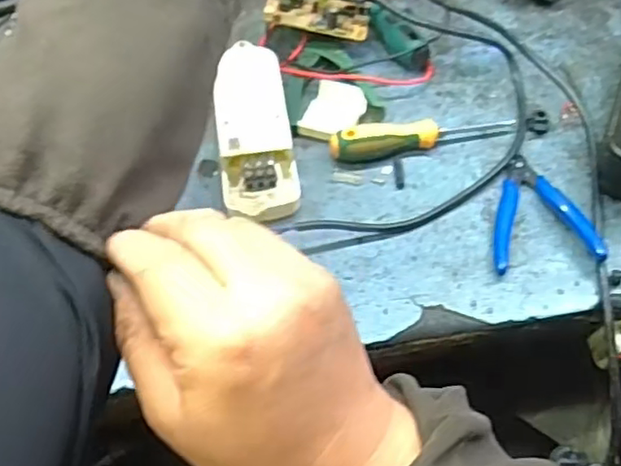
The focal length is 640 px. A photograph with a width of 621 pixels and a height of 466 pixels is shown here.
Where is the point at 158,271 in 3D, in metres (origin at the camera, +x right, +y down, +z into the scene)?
(-0.055, 0.015, 0.232)

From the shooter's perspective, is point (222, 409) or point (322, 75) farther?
point (322, 75)

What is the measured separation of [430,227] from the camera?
1.675ft

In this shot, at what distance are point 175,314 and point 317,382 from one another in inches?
2.25

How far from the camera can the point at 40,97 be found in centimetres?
26.1

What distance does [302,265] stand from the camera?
9.95 inches

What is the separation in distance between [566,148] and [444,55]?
0.155m

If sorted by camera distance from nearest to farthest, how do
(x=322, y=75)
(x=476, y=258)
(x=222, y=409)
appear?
(x=222, y=409) < (x=476, y=258) < (x=322, y=75)

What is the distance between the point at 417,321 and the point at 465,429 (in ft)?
0.668

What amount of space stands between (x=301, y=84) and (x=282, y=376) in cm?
41.6

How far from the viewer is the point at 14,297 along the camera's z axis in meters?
0.216

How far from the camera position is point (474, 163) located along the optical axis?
1.794ft

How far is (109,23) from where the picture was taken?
0.306 metres

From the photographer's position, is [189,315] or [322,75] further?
[322,75]

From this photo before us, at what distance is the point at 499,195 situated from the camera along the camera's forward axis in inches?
20.63

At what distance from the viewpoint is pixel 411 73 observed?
61.7 centimetres

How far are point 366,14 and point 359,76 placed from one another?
0.248 feet

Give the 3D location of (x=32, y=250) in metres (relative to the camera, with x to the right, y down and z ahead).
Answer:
(-0.100, 0.007, 0.234)

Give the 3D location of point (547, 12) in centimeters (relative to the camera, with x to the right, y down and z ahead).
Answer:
(24.5, -22.4, 67.0)

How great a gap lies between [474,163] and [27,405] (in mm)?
431

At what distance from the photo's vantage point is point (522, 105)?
58.1 centimetres

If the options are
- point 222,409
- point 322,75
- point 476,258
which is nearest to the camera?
point 222,409
